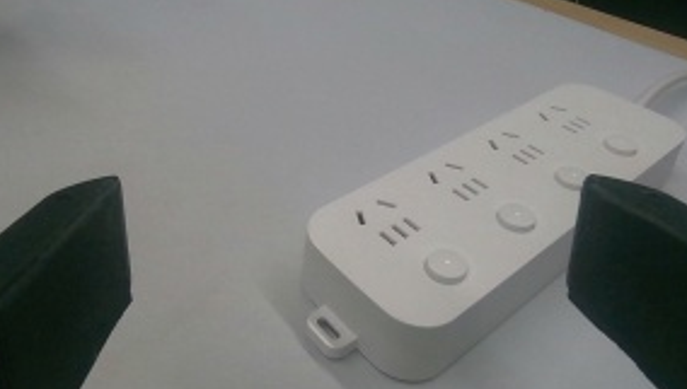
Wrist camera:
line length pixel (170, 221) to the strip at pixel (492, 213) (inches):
6
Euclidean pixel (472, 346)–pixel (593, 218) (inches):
5
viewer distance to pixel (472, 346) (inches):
8
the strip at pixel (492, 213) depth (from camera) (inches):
8
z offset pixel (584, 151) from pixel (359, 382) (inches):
3
